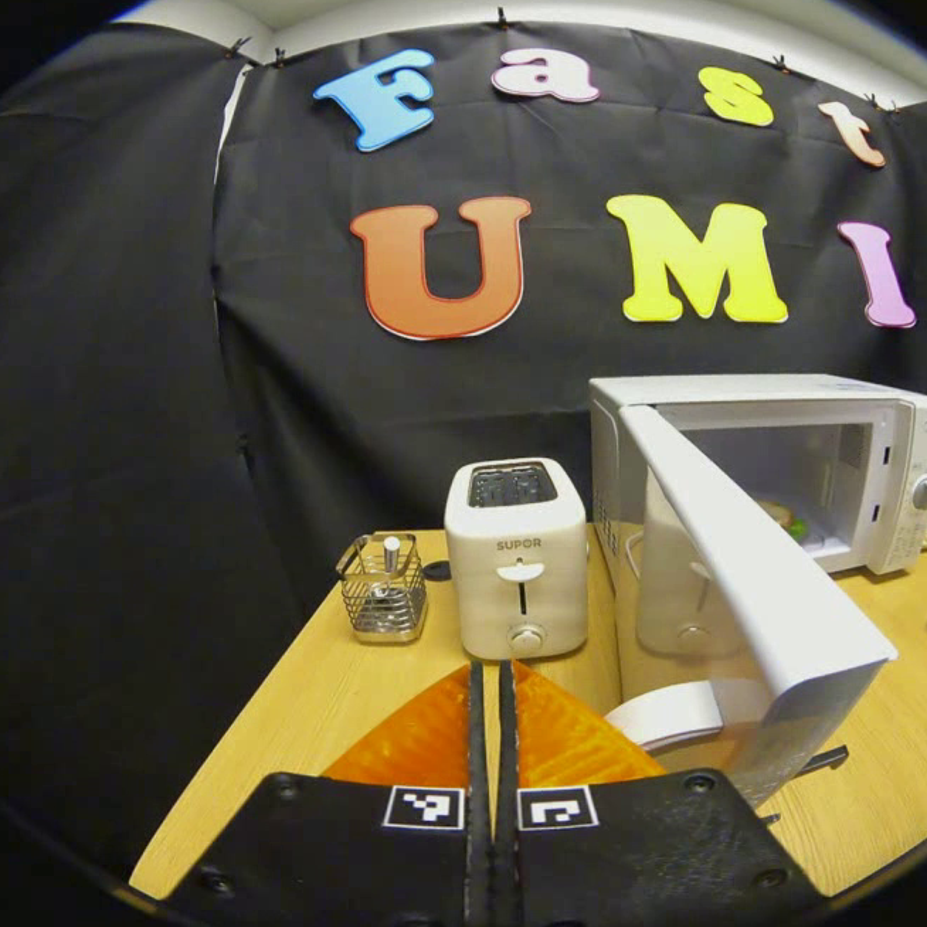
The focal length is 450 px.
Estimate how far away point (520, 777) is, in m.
0.075
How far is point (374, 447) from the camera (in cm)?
72.0
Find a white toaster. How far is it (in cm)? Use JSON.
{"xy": [516, 560], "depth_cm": 34.6}
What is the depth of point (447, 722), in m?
0.101
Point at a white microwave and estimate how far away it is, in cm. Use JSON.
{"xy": [883, 447], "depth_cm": 37.0}
